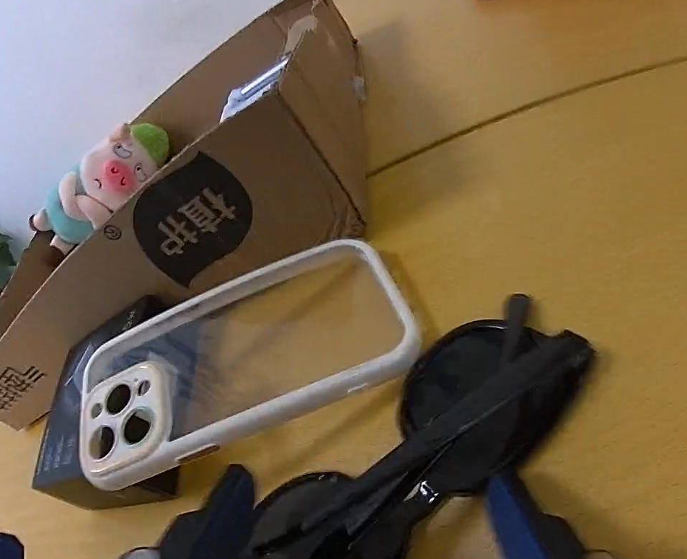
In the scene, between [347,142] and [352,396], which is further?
[347,142]

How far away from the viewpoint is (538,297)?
0.145 m

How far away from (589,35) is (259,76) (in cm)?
32.7

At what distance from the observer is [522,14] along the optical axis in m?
0.298

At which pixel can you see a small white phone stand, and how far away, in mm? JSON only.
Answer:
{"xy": [253, 88], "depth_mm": 432}

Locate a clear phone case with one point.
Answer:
[253, 358]

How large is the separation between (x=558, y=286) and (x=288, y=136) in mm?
118

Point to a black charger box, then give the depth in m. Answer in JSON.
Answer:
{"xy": [59, 452], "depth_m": 0.190}

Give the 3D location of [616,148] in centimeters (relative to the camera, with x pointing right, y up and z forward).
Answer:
(11.9, 6.4, 16.5)

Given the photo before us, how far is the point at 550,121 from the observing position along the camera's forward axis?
199mm

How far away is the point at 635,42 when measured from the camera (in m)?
0.205

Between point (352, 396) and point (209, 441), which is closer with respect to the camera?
point (209, 441)

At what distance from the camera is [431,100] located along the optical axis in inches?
10.68

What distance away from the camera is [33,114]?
91.8 centimetres

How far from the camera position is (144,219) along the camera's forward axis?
194 mm

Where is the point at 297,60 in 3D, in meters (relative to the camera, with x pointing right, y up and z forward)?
(-0.024, 0.109, 0.200)

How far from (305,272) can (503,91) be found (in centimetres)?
16.1

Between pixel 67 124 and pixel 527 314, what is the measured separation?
1.225m

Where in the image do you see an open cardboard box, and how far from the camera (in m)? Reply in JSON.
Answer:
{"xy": [237, 171], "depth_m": 0.181}

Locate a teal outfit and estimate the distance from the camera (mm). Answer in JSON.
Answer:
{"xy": [70, 221], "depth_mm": 474}

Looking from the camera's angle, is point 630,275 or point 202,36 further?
point 202,36

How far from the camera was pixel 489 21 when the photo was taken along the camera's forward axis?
0.317 metres
